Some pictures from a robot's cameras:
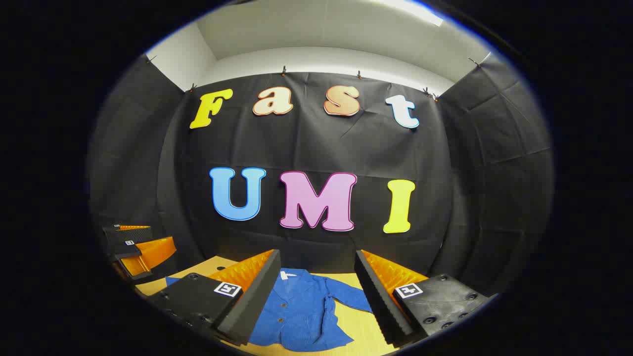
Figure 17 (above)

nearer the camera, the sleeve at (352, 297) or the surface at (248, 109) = sleeve at (352, 297)
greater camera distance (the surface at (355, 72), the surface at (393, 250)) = surface at (355, 72)
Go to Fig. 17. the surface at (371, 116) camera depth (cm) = 79
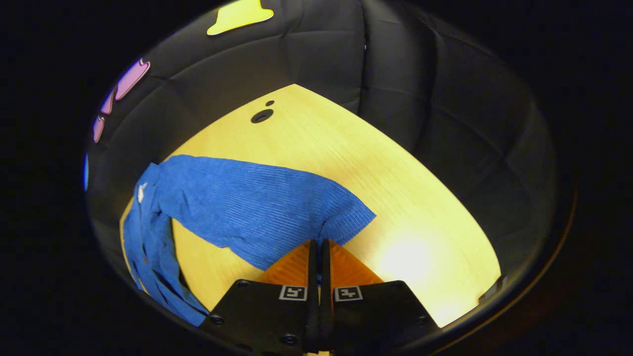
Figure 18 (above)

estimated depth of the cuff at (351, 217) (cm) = 15
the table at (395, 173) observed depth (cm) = 17
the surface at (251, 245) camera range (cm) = 15
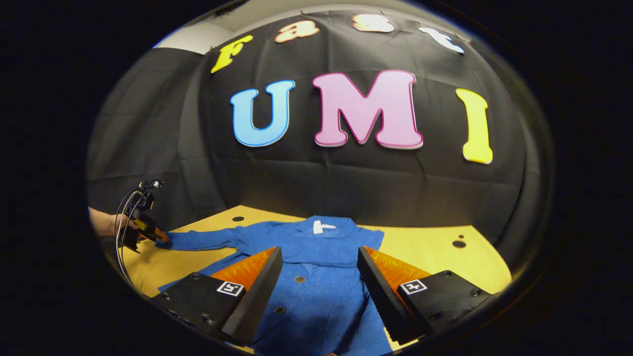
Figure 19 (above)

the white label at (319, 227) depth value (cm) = 53
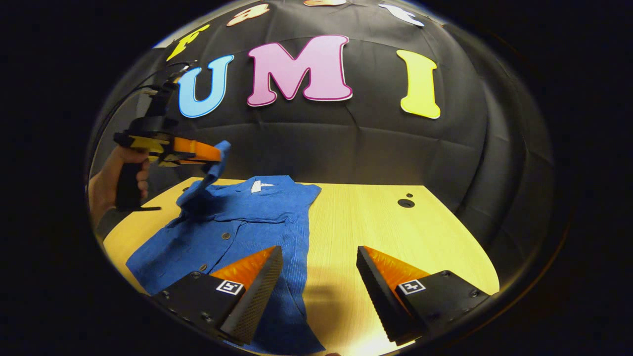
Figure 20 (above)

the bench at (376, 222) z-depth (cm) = 34
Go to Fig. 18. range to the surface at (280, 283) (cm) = 7
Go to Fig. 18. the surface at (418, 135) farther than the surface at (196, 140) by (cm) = 13
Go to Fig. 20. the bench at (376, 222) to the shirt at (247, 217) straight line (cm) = 31
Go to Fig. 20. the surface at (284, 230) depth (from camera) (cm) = 31
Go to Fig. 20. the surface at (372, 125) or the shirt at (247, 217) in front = shirt at (247, 217)
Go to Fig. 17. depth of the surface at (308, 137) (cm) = 76
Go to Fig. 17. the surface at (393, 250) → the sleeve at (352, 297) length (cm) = 37
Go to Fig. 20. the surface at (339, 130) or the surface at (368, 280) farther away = surface at (339, 130)
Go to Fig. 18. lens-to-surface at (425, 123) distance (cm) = 40
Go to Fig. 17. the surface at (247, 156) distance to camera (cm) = 75
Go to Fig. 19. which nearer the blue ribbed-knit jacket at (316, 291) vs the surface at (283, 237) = blue ribbed-knit jacket at (316, 291)
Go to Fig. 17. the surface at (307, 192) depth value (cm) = 73
